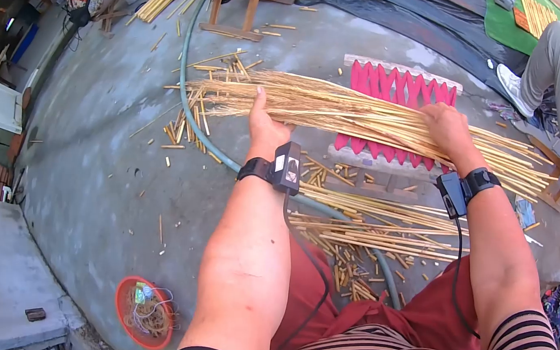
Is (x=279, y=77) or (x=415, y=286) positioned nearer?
(x=279, y=77)

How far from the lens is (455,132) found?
34.3 cm

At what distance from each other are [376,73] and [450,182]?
0.950ft

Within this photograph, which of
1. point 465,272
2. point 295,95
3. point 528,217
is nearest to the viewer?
point 465,272

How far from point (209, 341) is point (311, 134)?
68.4cm

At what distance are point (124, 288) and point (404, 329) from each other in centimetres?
88.1

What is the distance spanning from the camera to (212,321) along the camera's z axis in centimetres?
18.2

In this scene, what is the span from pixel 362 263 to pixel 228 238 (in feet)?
1.769

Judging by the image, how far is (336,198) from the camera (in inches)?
27.95

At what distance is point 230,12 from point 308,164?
806 millimetres

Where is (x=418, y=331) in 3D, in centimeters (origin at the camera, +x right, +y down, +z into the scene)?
(23.7, 26.9, 32.7)

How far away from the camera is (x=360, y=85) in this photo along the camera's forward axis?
1.616 ft

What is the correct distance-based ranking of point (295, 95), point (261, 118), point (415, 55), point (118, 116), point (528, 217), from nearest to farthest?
point (261, 118), point (295, 95), point (528, 217), point (415, 55), point (118, 116)

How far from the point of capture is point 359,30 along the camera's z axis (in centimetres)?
84.0

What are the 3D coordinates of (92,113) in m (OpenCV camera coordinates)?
(-0.999, -0.355, 1.037)

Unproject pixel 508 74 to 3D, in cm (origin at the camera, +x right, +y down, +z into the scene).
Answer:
(93.2, -47.1, 66.9)

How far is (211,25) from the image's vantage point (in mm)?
962

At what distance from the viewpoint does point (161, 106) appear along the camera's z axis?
3.053 ft

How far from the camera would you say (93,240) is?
0.880 m

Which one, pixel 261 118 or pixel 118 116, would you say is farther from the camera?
pixel 118 116

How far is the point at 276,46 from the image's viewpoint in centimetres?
89.0

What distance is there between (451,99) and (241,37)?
2.699 ft

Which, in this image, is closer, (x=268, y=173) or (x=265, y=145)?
(x=268, y=173)
